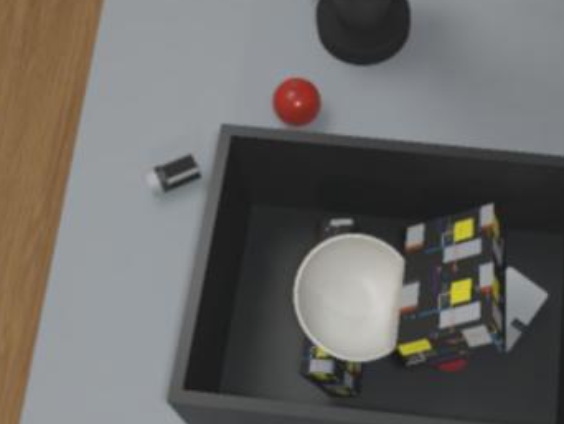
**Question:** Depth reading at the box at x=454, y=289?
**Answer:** 90.1 centimeters

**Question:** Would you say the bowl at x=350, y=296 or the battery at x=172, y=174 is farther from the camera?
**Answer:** the battery

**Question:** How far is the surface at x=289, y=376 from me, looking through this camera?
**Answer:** 108.4 centimeters

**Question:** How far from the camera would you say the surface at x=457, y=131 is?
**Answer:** 119.8 centimeters

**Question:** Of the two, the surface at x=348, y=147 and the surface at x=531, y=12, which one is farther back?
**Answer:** the surface at x=531, y=12

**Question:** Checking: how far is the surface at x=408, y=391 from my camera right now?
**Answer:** 106.2 centimeters

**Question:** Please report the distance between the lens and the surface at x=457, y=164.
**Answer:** 100.7 centimeters

